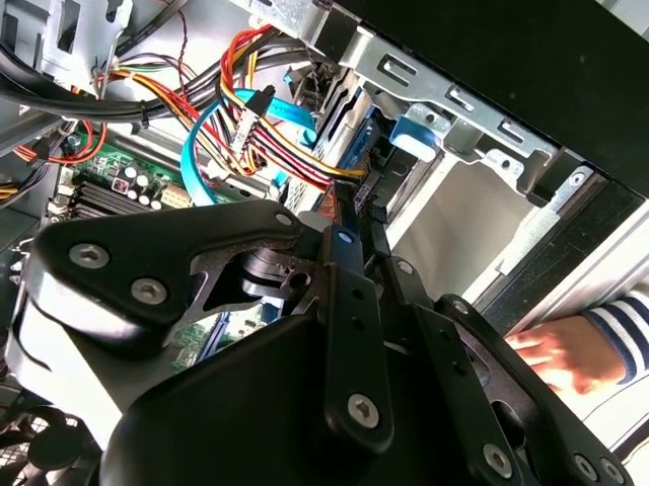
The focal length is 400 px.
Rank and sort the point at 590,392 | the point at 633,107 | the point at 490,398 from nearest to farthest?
the point at 490,398 → the point at 633,107 → the point at 590,392

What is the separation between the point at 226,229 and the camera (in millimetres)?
96

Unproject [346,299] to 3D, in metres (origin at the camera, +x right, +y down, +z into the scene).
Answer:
(0.005, 0.013, 0.090)

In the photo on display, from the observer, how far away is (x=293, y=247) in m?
0.114

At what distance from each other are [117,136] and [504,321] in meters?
0.282

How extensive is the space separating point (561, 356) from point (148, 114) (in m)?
0.410

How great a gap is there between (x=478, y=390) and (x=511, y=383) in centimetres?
2.4

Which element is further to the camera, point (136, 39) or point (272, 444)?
point (136, 39)

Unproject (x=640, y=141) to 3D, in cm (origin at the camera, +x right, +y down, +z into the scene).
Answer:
(10.5, -3.3, 13.2)

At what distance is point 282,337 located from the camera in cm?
8.2

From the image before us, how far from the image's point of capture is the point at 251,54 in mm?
206

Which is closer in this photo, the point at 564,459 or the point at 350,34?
the point at 564,459

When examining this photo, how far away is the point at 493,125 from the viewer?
0.134 meters

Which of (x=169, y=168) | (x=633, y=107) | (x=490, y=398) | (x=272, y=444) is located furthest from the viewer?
(x=169, y=168)

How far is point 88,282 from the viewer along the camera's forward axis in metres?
0.066

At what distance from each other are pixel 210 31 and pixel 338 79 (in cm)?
9.3

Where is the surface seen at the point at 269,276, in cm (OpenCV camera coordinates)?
(-1.5, 1.0, 11.3)

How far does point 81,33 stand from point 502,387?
252 mm

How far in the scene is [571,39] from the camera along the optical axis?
0.115 m

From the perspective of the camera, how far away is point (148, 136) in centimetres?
29.4

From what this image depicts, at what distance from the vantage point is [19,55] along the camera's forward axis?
258mm

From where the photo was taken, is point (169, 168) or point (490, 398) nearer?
point (490, 398)

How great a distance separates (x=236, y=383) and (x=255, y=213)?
0.168ft
